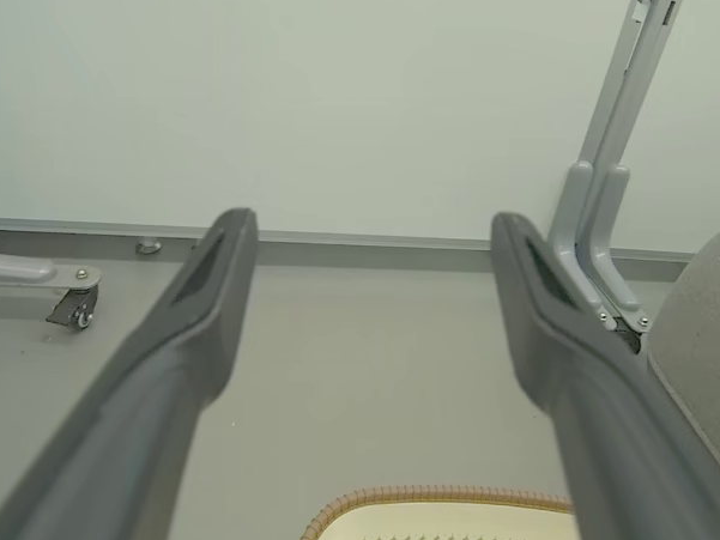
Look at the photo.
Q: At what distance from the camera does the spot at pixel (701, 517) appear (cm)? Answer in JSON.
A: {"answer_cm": 6}
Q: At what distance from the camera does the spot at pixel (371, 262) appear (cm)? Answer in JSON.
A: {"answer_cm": 100}
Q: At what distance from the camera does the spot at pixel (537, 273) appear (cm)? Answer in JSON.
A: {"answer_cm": 9}
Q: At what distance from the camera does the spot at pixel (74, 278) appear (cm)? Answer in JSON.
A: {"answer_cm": 77}
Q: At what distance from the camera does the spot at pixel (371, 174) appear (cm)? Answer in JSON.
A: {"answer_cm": 88}
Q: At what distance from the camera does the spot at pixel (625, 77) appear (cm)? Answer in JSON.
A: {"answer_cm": 85}
